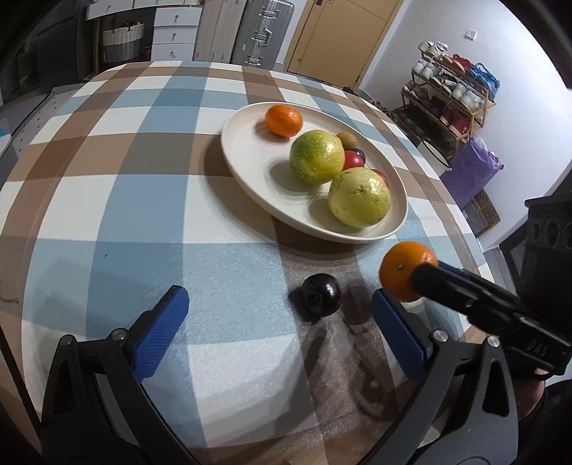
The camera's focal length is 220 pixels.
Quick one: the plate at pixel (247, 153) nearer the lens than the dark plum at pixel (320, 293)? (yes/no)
No
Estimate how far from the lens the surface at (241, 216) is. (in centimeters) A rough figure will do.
Approximately 19cm
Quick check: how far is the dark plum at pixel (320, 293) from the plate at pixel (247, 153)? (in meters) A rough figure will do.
Approximately 0.16m
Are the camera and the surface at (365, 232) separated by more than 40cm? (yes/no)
No
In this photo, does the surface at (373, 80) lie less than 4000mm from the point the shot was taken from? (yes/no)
Yes
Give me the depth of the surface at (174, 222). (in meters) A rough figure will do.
Approximately 0.16m
